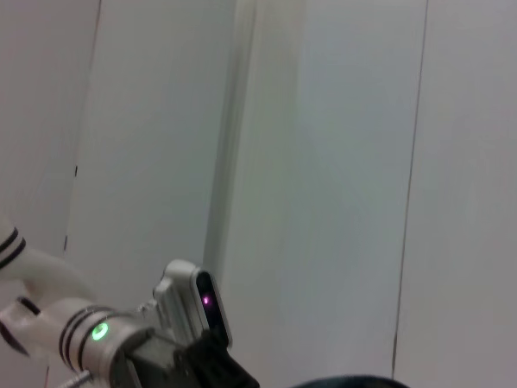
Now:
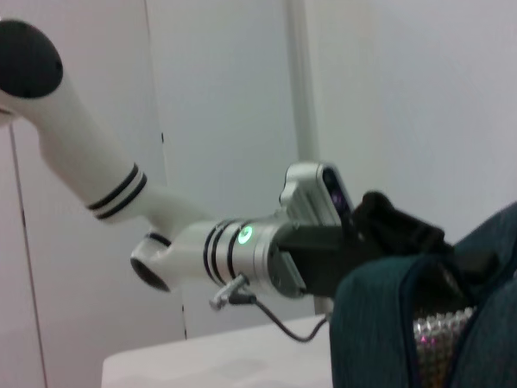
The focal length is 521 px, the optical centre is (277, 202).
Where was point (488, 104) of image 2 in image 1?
[370, 243]
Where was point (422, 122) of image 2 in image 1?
[317, 238]
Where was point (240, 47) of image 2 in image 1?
[178, 115]
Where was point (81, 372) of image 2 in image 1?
out of view
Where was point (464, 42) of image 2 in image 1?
[362, 181]
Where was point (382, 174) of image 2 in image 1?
[277, 273]
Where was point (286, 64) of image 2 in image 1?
[218, 141]
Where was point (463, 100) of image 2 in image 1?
[352, 231]
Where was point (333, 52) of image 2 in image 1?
[261, 145]
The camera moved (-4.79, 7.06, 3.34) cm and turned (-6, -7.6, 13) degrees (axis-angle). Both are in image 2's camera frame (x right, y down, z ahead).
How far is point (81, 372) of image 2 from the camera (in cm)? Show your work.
Match in image 1: out of view, so can't triangulate
Depth ≈ 147.8 cm
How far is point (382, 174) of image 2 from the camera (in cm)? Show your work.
Match in image 1: (277, 273)
Lens distortion: small
Without the rotation = (277, 273) rotated by (6, 7.6, -13) degrees = (356, 209)
Shift in y = 209 − 174 = 35 px
Pixels from centre = 209 − 202 = 7 px
Depth = (focal length × move down − pixels from centre × move ahead) ÷ shift = (521 × 7.06 − 7 × 3.34) ÷ 35 = (3678.26 − 23.38) ÷ 35 = 3654.88 ÷ 35 = 104.4 cm
